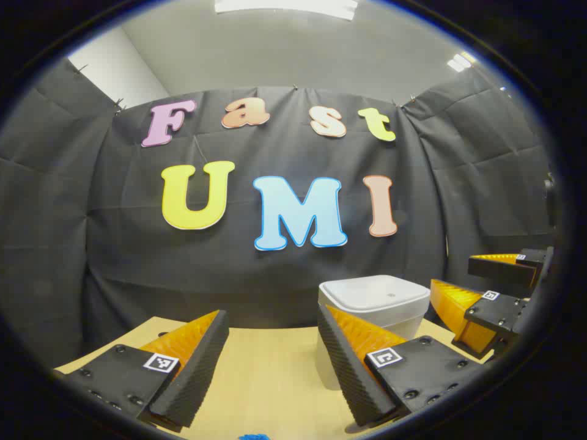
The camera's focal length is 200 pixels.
> Given the wooden desktop at (269,373) and point (336,204), return the one farther from the camera.
point (336,204)
> Estimate how far from the lens point (391,156) is. Answer in cm.
105.2 cm
> How far into the scene is point (356,248), counting from the camera, in cm?
89.2 cm
> Of point (394,258) and point (242,281), which sits deeper in the scene?
point (394,258)
> how far away is point (306,194) from the camera in this shot
Answer in cm.
92.1 cm
> Tell me the distance from the viewpoint to point (288,88). Answer in cm.
99.6 cm
